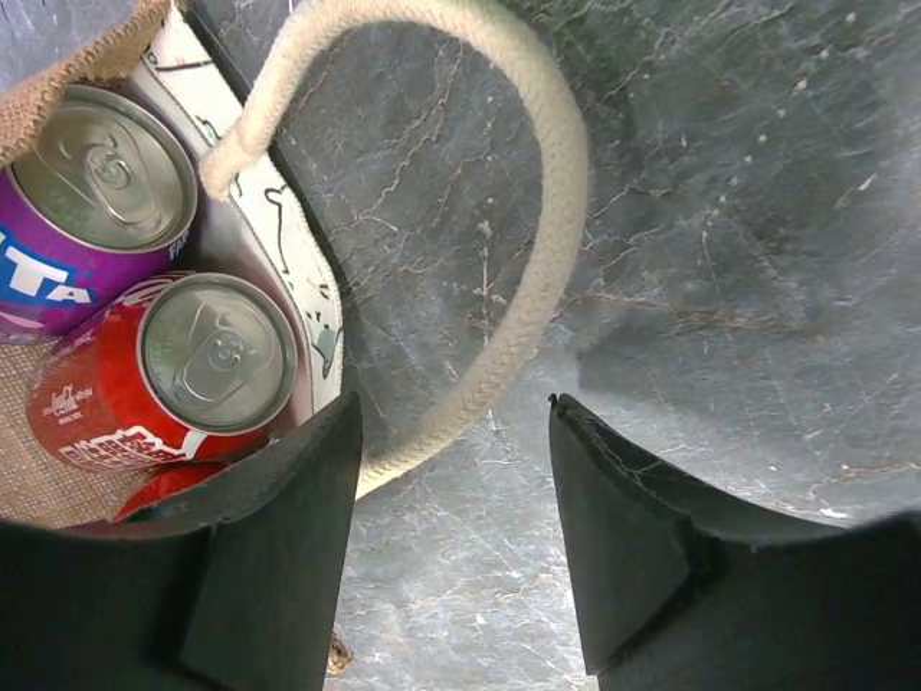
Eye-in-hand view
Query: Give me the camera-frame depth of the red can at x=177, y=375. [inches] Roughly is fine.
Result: around 7 inches
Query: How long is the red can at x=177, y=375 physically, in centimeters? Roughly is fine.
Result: around 9 centimeters
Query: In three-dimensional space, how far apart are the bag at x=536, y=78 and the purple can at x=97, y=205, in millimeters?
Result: around 136 millimeters
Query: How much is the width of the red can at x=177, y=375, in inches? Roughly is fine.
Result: around 2 inches
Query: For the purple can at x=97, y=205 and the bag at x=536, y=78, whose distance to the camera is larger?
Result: the purple can
